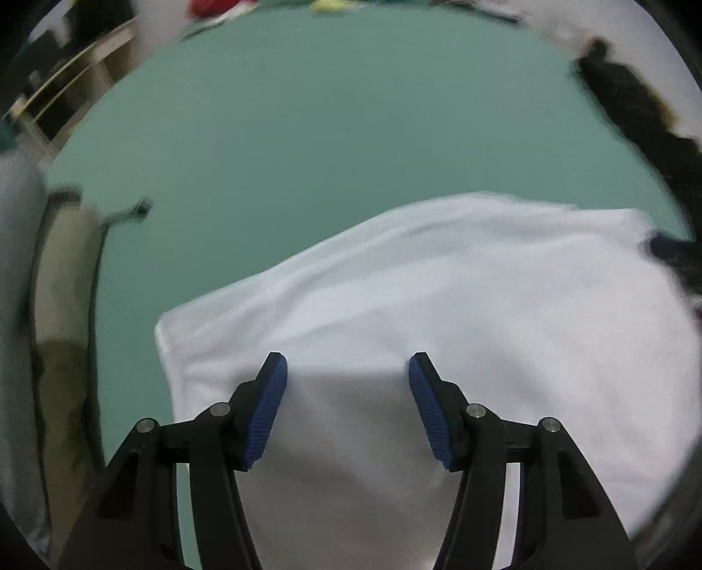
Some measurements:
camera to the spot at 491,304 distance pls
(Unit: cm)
The camera is 12.3 cm from the spot at 491,304.
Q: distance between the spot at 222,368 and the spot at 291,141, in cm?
I get 16.1 cm.
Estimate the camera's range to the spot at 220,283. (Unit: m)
I'd estimate 0.136 m.
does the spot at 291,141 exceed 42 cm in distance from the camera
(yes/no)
No.
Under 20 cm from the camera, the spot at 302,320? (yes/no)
Yes.
